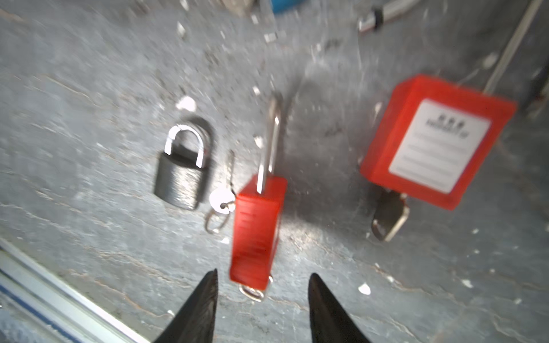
Input: Alignment to the black padlock at (180, 173), two components please: lateral and vertical. A rough figure will do. Don't use digits.
Output: left: five centimetres; up: three centimetres
Input: Up-down offset from the TCP line to the red padlock at (260, 200), per the wrist camera? A rough figure will do. Don't use digits.
Output: up: four centimetres
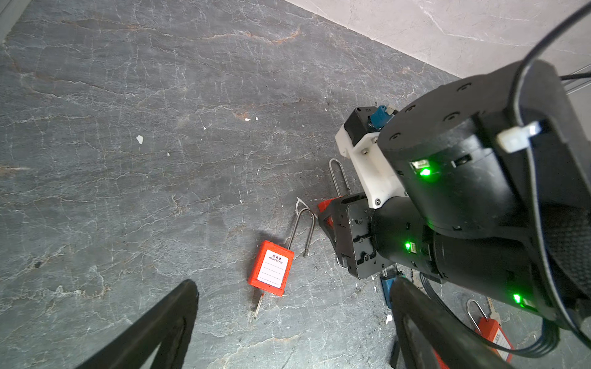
Input: Alignment to the lock at (489, 329), two components please: lateral and vertical. A rough figure will do. Don't use digits.
Output: right: twenty-nine centimetres; down: twenty-four centimetres
